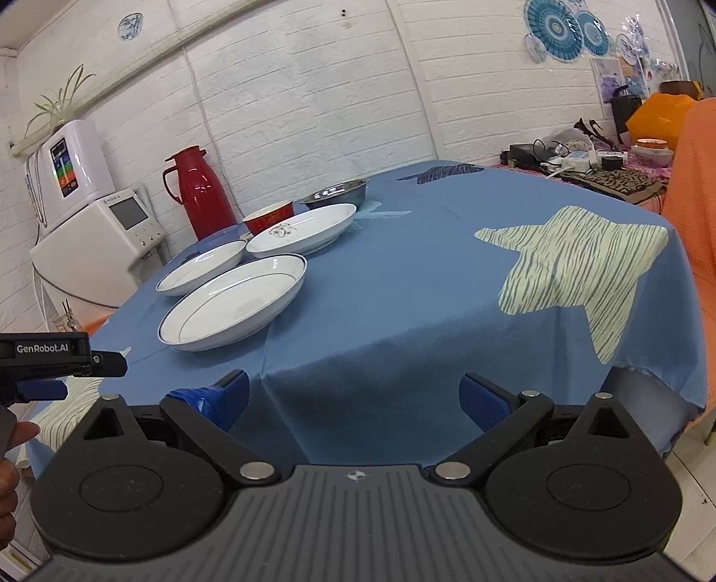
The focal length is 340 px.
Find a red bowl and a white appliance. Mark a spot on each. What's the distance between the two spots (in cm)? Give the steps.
Red bowl: pixel (277, 213), depth: about 59.7 cm
White appliance: pixel (100, 253), depth: about 77.0 cm
Difference in the image plane: about 61.2 cm
Depth difference = 77.0 - 59.7 = 17.3 cm
Total distance = sqrt(difference in the image plane^2 + depth difference^2) = sqrt(61.2^2 + 17.3^2) = 63.6 cm
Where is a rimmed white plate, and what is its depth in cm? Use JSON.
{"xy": [229, 308], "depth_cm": 36.0}
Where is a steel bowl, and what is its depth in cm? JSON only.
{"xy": [349, 193], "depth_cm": 58.5}
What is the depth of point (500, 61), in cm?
90.1
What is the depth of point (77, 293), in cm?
79.8
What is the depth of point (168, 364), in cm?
29.9
